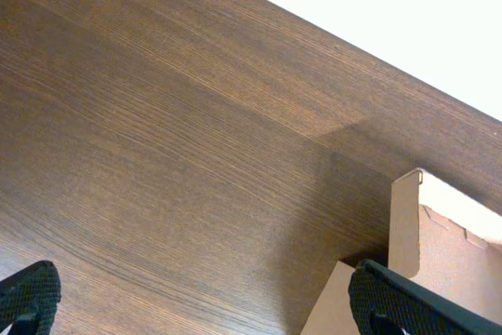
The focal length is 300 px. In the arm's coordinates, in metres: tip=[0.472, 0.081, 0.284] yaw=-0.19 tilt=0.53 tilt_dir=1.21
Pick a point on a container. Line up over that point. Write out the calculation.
Container: pixel (403, 232)
Going straight down, the gripper lands at: (187, 209)
Error right in the image ≈ 0.228 m
Error up in the image ≈ -0.018 m
Image right, in the arm's axes = (cos(yaw), sin(yaw)) = (cos(-0.19), sin(-0.19)) = (0.982, -0.189)
Image up, in the arm's axes = (-sin(yaw), cos(yaw)) = (0.189, 0.982)
Move = error right × image right + error up × image up = 0.228 × (0.982, -0.189) + (-0.018) × (0.189, 0.982) = (0.220, -0.061) m
Target = tip + move = (0.472, 0.081) + (0.220, -0.061) = (0.692, 0.020) m
Distance to move = √(0.220² + (-0.061)²) = 0.228 m
Lined up before moving (within 0.02 m)? 0.228 ≥ 0.02, so no
